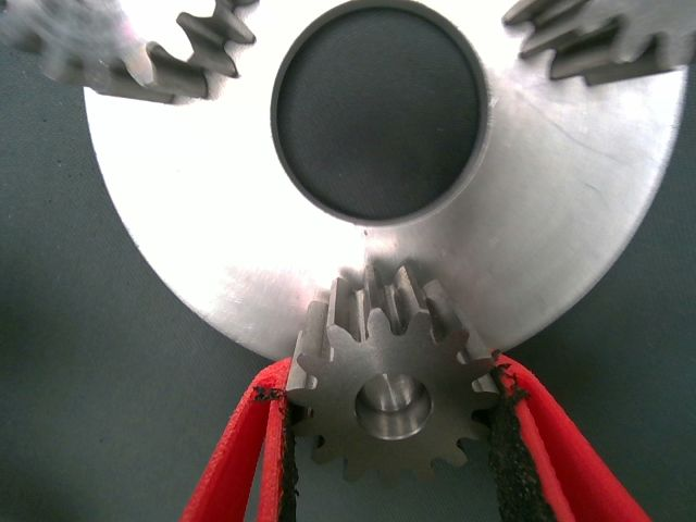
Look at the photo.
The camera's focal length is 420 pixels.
the smaller gear at x=424, y=370 width across ... 38 millimeters
depth to the larger gear at x=92, y=44 ... 70 millimeters
the round metal plate at x=555, y=193 camera depth ... 101 millimeters
the smaller gear at x=424, y=370 depth from viewpoint ... 77 millimeters
